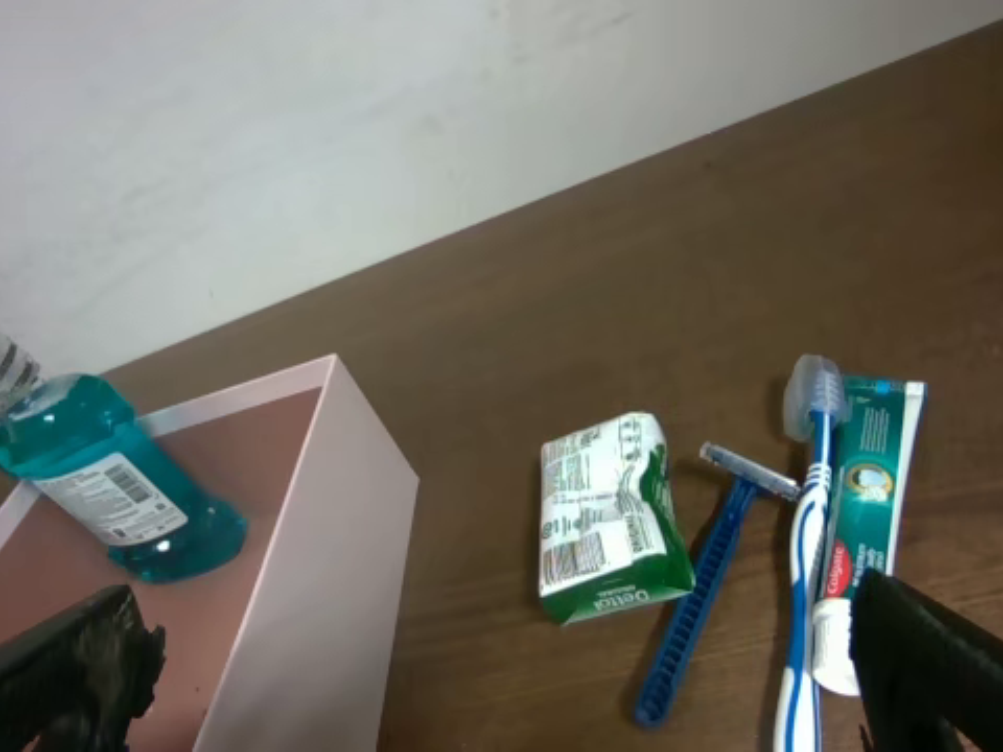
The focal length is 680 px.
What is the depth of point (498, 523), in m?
0.329
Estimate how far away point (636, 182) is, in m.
0.553
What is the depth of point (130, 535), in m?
0.358
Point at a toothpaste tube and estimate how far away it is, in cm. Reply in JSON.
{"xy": [874, 439], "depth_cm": 26.3}
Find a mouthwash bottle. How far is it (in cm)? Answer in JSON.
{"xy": [61, 435], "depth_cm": 31.8}
